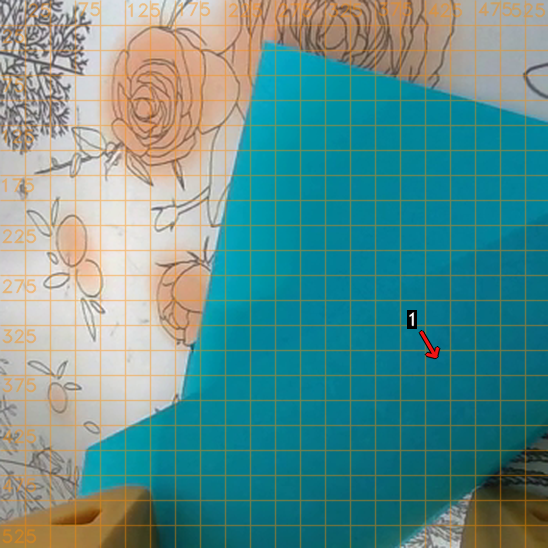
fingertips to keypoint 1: 0.033 meters
